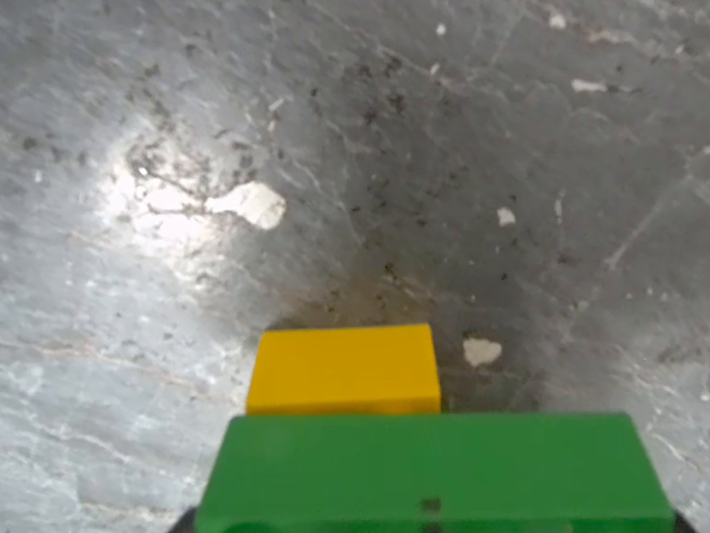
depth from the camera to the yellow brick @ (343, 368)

Around 0.116 meters.

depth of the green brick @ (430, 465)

Around 0.102 meters.

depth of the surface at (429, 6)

Around 0.094 meters.

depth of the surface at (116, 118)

Around 0.105 meters.

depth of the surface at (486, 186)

Around 0.108 meters.

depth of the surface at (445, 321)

Around 0.121 meters.

